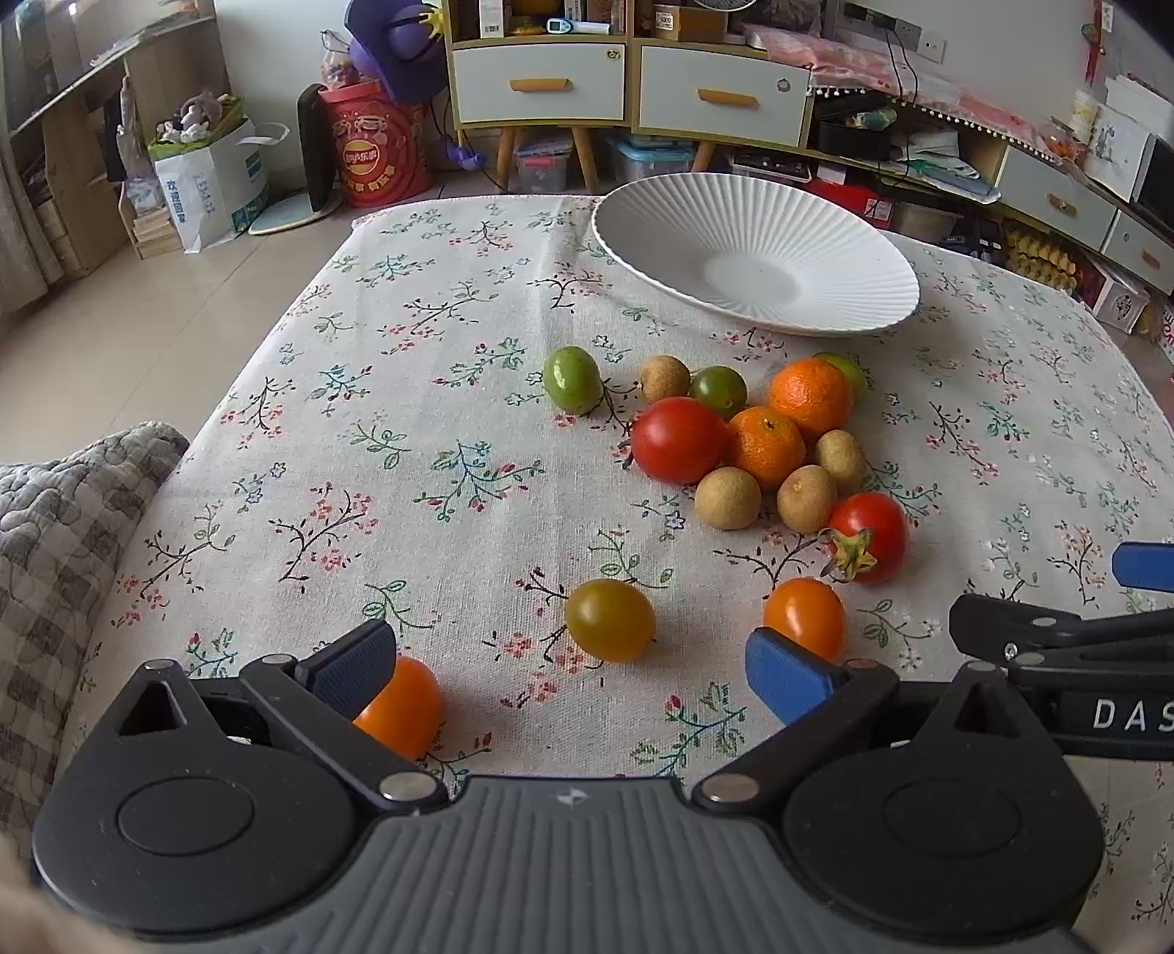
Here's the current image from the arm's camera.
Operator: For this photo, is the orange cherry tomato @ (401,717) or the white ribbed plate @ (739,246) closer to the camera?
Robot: The orange cherry tomato
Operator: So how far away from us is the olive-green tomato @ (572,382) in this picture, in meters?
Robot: 0.25 m
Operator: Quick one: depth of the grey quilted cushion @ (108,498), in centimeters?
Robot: 21 cm
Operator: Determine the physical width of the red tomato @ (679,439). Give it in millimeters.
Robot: 37 mm
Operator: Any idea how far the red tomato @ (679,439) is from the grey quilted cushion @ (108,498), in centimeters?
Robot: 28 cm
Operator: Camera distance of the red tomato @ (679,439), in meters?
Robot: 0.21 m
